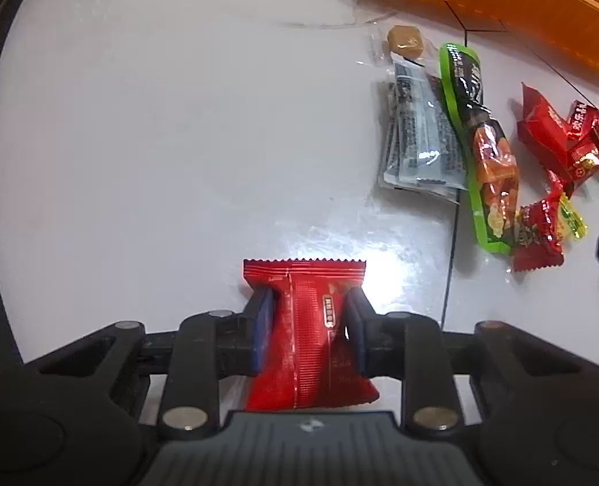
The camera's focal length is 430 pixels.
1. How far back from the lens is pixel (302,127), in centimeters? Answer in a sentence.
Along the camera's viewing axis, pixel (302,127) is 22.9 cm out.
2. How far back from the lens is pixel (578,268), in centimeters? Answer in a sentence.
Along the camera's viewing axis, pixel (578,268) is 21.7 cm out.
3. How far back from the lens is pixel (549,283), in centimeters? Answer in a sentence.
Along the camera's viewing axis, pixel (549,283) is 21.2 cm out.
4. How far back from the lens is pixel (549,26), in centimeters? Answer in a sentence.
Along the camera's viewing axis, pixel (549,26) is 27.3 cm out.
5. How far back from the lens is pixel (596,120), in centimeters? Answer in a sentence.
Along the camera's viewing axis, pixel (596,120) is 24.3 cm out.
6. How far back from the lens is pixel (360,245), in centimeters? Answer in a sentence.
Along the camera's viewing axis, pixel (360,245) is 20.8 cm out.
